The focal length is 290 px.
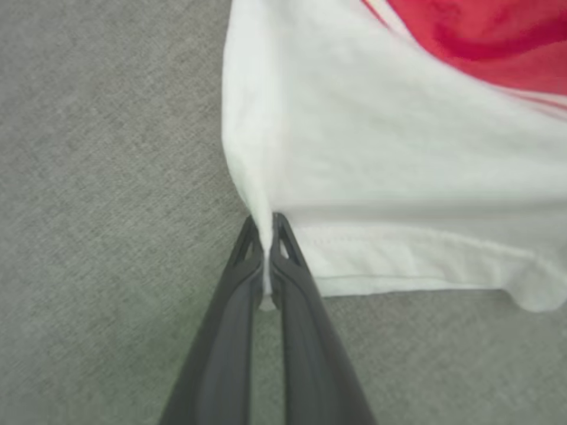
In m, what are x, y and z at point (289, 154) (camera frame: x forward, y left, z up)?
(0.104, -0.002, 0.021)

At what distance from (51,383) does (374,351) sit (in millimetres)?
123

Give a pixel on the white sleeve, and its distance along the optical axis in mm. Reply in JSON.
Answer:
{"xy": [408, 176], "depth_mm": 103}

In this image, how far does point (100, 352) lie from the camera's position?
102 mm

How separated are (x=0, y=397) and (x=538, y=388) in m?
0.207

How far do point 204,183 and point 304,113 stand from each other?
4.5cm

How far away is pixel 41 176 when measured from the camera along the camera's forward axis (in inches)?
4.07

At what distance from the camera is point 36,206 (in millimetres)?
103

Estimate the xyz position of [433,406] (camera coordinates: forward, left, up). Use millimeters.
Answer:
(108, -54, -70)

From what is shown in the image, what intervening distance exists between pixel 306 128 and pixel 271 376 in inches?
3.56

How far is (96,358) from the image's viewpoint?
0.334 ft

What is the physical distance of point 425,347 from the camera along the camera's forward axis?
0.107 metres

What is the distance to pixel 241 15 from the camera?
0.335ft

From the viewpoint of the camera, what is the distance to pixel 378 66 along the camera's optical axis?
3.98 inches

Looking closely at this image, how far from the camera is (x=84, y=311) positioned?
10.2 centimetres
